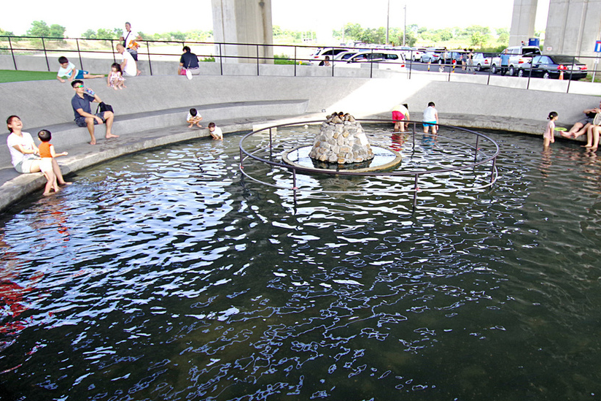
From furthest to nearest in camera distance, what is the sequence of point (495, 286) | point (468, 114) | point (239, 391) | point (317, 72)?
point (317, 72)
point (468, 114)
point (495, 286)
point (239, 391)

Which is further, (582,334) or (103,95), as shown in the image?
(103,95)

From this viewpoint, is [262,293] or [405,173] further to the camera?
[405,173]

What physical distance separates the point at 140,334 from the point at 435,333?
3.57 meters

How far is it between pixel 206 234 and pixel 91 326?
2.74 m

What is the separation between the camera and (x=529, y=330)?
536cm

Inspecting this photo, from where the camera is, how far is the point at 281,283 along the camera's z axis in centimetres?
659

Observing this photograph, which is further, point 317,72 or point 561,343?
point 317,72

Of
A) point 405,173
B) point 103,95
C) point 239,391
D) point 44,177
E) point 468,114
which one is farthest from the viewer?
point 468,114

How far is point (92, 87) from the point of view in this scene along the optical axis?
1607 cm

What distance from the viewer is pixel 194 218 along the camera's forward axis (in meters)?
8.91

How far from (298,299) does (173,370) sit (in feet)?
6.12

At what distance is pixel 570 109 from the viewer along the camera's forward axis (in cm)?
1661

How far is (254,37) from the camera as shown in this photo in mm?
26079

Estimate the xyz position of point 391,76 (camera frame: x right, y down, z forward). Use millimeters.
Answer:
(4828, -6559, 23246)

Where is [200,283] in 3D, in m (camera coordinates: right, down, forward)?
(-1.44, 1.20, 6.66)

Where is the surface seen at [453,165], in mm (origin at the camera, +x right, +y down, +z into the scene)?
(4250, -974, 12151)

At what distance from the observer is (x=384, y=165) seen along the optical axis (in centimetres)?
1194

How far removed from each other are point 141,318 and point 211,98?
48.1 feet

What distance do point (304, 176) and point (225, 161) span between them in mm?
2639

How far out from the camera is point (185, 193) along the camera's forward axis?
10224 millimetres

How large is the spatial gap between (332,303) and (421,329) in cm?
124

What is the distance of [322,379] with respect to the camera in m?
4.76
